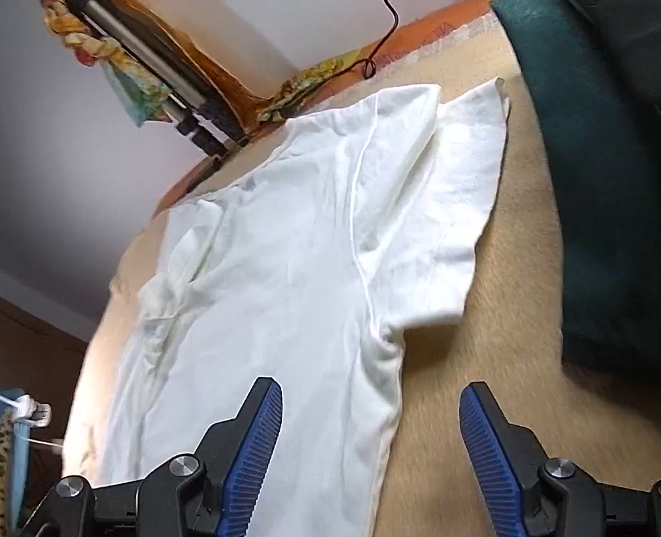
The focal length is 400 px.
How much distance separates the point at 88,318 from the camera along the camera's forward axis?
1.50 meters

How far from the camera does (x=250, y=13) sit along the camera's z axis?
0.39 m

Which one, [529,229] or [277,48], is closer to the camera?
[529,229]

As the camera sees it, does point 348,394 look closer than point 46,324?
Yes

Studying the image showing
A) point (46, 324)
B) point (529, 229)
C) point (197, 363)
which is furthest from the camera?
point (46, 324)

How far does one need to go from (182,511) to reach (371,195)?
0.586 ft

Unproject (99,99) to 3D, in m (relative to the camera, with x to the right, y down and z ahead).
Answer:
(-0.361, -0.263, 0.515)

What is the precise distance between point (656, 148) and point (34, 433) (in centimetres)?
104.8

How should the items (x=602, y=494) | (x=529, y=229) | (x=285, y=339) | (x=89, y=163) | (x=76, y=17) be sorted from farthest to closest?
(x=89, y=163) → (x=76, y=17) → (x=285, y=339) → (x=529, y=229) → (x=602, y=494)

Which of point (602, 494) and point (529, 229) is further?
point (529, 229)

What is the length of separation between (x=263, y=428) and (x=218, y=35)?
0.46 m

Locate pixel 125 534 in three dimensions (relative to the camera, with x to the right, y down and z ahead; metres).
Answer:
(-0.045, 0.055, 0.064)

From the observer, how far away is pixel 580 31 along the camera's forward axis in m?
0.10

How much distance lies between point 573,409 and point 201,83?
0.47 m

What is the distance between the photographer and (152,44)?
1.266ft

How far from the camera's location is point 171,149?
1.948ft

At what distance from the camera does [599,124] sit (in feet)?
0.30

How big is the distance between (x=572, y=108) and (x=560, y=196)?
2.8 centimetres

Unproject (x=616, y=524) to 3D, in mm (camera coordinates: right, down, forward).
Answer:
(56, 51, 53)

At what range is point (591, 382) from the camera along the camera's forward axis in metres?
0.10

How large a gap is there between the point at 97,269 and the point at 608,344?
1228mm

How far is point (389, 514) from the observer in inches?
4.89

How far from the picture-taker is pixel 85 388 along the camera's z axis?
46.9cm
